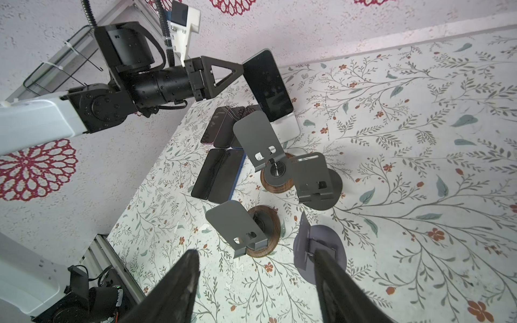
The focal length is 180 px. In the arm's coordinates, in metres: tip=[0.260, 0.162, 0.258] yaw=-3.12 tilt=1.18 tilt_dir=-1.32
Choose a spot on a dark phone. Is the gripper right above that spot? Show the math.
Dark phone: at (262, 76)
Where the gripper would land: (335, 287)
Error right in the image ≈ -0.034 m
Error up in the image ≈ 0.343 m
Image right, in the arm's axes = (cos(yaw), sin(yaw)) = (cos(-3.12), sin(-3.12)) = (-1.000, -0.022)
Image up, in the arm's axes = (-sin(yaw), cos(yaw)) = (0.022, -1.000)
Move = error right · image right + error up · image up = -0.034 · (-1.000, -0.022) + 0.343 · (0.022, -1.000) = (0.042, -0.342) m
Target = tip + move = (0.260, 0.162) + (0.042, -0.342) = (0.302, -0.180) m
Length of the move = √(0.042² + (-0.342)²) = 0.345 m
Lined up (within 0.02 m)? 0.345 ≥ 0.02, so no
